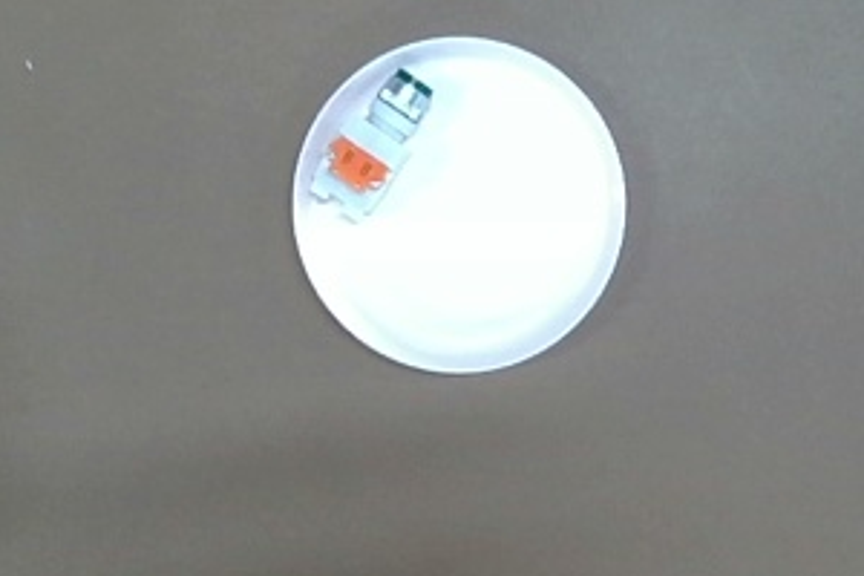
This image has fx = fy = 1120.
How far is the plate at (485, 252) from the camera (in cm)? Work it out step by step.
True size: about 18.5 cm
Opposite edges: (460, 38), (460, 372)
Size in the image = 372 - 38 = 334 px
Distance from the camera = focal length * true size / size in the image = 1120 * 18.5 / 334 = 62.0 cm
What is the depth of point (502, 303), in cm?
63.3
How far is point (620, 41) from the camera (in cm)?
62.1
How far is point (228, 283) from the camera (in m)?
0.641
